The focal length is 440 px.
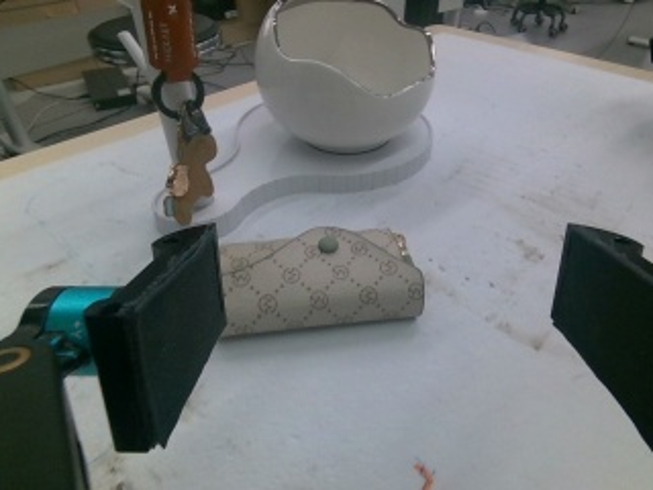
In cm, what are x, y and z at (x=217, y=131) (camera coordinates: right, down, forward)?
(-9.5, -9.9, 39.4)

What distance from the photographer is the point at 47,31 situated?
1.53 meters

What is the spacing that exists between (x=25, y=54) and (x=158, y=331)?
1.85 metres

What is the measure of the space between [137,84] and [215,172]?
6.686 ft

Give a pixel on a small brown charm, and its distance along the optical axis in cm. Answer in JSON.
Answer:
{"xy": [184, 154], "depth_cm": 25.5}

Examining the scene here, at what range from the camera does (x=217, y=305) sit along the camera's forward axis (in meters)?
0.10

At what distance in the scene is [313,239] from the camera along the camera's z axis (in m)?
0.23

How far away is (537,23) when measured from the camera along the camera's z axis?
3270 mm

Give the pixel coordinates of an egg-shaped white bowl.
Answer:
(345, 70)

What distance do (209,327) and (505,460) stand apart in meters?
0.15

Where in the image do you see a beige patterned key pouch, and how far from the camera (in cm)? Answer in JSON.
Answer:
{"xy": [325, 280], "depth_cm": 21.9}

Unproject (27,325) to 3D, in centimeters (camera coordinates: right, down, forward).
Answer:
(-5.2, 1.4, 7.9)

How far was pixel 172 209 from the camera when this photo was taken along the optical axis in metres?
0.29

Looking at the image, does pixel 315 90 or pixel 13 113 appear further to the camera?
pixel 13 113

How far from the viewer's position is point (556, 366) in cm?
21.1

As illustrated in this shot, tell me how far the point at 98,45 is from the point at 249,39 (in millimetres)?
1850

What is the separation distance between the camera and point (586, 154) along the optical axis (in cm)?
37.8

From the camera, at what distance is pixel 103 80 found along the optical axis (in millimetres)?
2117

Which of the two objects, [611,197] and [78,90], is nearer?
[611,197]

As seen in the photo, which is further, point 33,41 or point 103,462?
point 33,41
